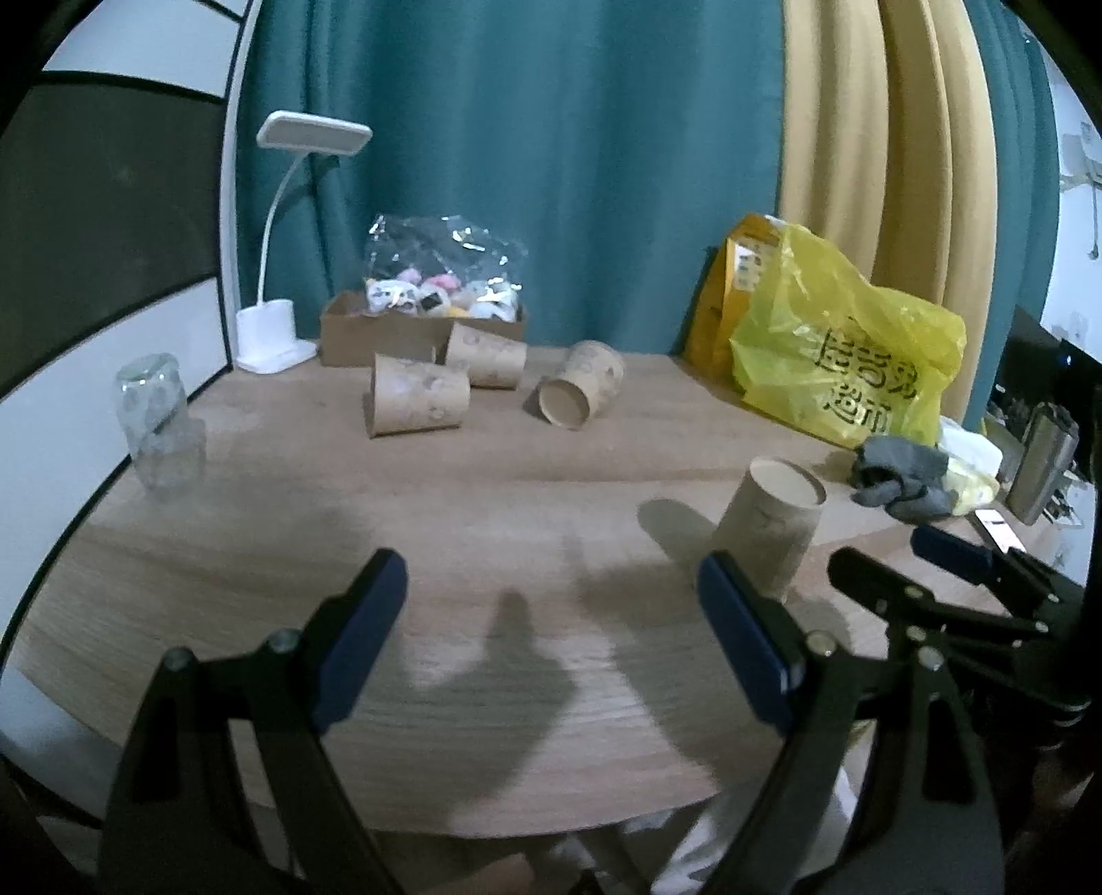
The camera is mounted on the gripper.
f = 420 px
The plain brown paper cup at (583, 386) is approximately 6.1 centimetres in width.
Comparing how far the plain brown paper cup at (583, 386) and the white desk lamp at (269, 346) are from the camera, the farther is the white desk lamp.
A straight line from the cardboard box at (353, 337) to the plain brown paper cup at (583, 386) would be 28.8 centimetres long.
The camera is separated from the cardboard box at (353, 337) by 45.9 centimetres.
